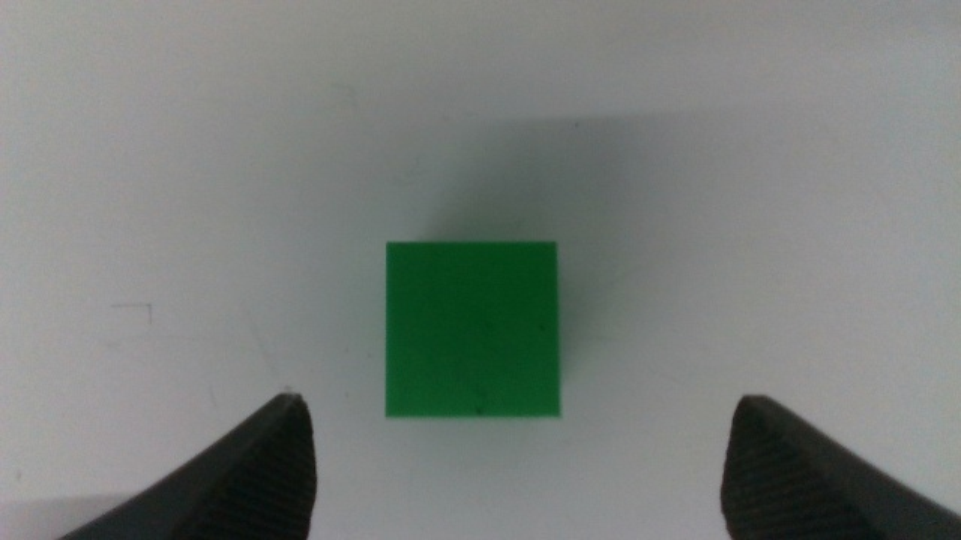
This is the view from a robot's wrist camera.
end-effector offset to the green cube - Left: 8 millimeters, up: 2 millimeters, forward: 75 millimeters.
